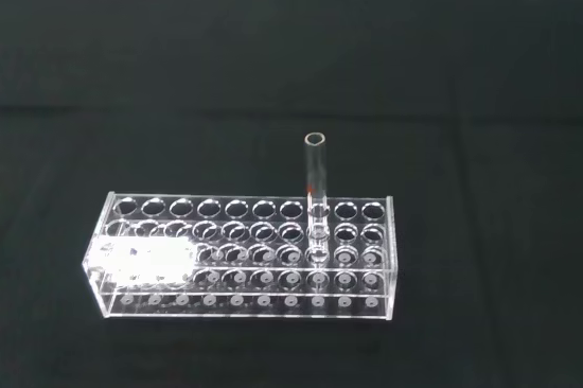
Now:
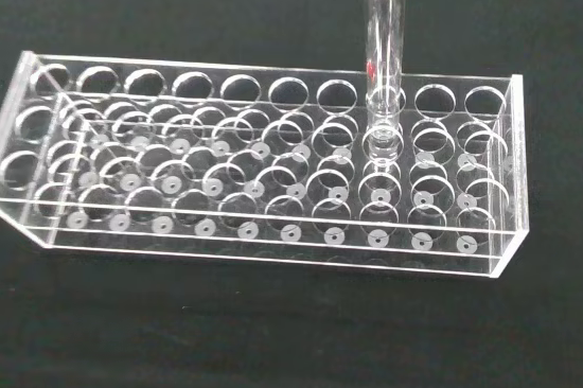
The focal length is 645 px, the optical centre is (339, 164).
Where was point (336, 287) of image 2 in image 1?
[293, 330]
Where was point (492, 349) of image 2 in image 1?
[390, 358]
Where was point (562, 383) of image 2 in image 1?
[432, 375]
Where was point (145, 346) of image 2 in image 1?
[172, 369]
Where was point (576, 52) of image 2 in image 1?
[433, 198]
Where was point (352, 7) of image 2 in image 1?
[298, 177]
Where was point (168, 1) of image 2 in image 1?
[182, 176]
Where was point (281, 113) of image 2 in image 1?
[257, 232]
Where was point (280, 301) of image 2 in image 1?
[258, 339]
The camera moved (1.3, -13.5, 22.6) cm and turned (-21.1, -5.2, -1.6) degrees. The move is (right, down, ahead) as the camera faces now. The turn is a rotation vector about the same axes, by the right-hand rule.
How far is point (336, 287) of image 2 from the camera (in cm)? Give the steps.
Same point in image 1: (293, 330)
Lens distortion: small
With the camera's turn undone = (293, 330) rotated by (21.1, 5.2, 1.6) degrees = (351, 88)
Shift in y = 88 − 287 = -199 px
Pixels from centre = 88 − 164 = -76 px
Depth = (focal length × move down − pixels from centre × move ahead) / shift = (645 × (-13.5) − (-76) × 22.6) / (-199) = (-8707.5 − (-1717.6)) / (-199) = -6989.9 / (-199) = 35.1 cm
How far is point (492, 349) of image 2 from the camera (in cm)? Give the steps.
Same point in image 1: (390, 358)
Lens distortion: small
With the camera's turn undone = (390, 358) rotated by (21.1, 5.2, 1.6) degrees = (445, 118)
Shift in y = 118 − 349 = -231 px
Pixels from centre = 118 − 164 = -46 px
Depth = (focal length × move down − pixels from centre × move ahead) / shift = (645 × (-13.5) − (-46) × 22.6) / (-231) = (-8707.5 − (-1039.6)) / (-231) = -7667.9 / (-231) = 33.2 cm
